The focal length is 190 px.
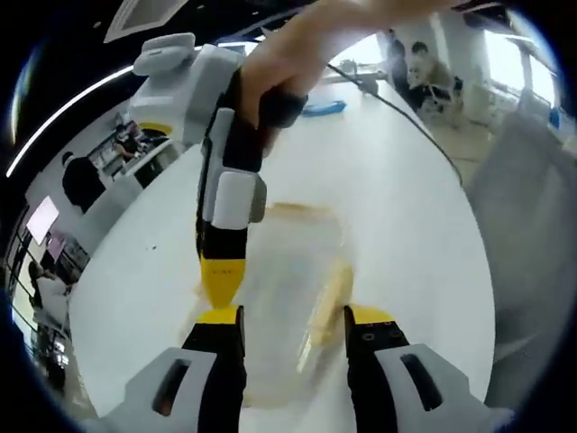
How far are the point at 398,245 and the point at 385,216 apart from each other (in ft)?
0.173

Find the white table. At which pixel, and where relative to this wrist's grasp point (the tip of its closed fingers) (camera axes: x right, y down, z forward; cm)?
(406, 216), offset (16.0, -5.1, 11.2)

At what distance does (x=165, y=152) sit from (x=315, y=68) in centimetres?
315.5

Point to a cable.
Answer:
(406, 115)

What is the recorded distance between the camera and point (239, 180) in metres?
0.098

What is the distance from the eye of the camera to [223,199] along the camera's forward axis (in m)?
0.097

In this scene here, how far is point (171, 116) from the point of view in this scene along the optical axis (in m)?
0.084

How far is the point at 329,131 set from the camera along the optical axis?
52.2cm

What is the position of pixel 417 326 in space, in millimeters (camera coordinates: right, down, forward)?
(123, 108, 138)

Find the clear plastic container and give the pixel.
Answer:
[288,271]

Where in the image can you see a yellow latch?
[329, 293]

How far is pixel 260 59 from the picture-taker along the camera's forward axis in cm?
8.9

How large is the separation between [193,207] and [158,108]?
407mm

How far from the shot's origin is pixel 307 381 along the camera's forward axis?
0.134 meters

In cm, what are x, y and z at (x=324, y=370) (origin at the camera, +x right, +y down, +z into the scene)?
(2.9, 14.6, 13.8)

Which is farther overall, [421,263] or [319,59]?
[421,263]

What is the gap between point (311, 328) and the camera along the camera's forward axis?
175 millimetres

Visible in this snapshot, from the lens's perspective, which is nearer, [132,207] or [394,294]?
[394,294]

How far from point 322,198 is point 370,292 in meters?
0.178

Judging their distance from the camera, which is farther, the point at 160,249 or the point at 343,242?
the point at 160,249

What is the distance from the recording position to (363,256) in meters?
0.218
